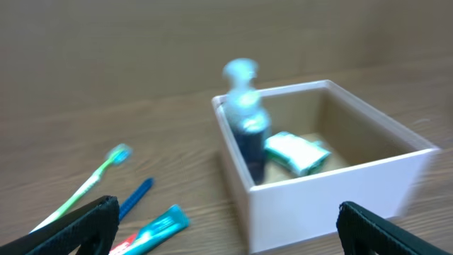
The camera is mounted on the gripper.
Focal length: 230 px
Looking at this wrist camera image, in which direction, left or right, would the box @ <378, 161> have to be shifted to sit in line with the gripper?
left

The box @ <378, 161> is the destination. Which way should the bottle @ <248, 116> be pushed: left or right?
right

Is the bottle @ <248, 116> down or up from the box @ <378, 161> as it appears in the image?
up

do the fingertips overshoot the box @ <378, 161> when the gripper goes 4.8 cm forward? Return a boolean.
false

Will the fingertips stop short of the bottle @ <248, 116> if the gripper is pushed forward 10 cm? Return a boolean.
true

